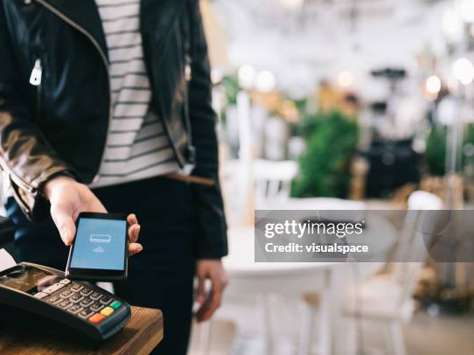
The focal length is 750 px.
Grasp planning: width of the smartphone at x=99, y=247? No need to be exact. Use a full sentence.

The physical width of the smartphone at x=99, y=247 comes out to 6 cm.

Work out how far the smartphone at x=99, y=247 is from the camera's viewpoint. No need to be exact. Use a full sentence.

The photo places the smartphone at x=99, y=247 at a depth of 85 cm.

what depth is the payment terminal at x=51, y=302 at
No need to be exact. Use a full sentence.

From the lens, the payment terminal at x=51, y=302 is about 78 cm away.

